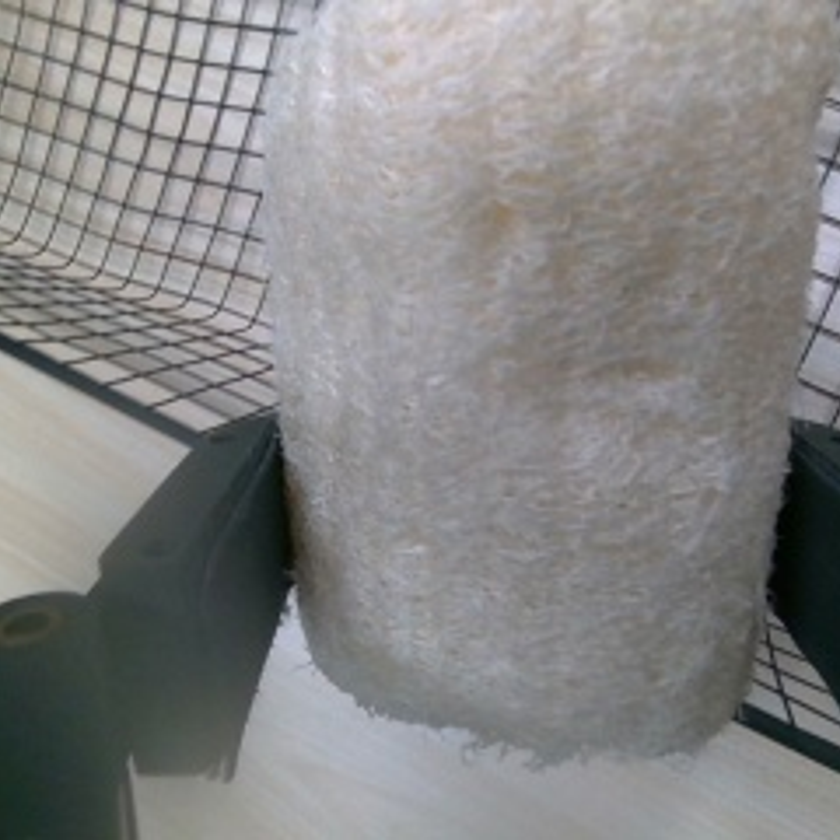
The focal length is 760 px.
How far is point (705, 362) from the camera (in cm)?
6.9
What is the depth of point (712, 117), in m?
0.06
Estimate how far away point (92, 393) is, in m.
0.17
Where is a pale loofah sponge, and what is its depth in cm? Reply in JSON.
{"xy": [540, 232], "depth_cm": 6.4}
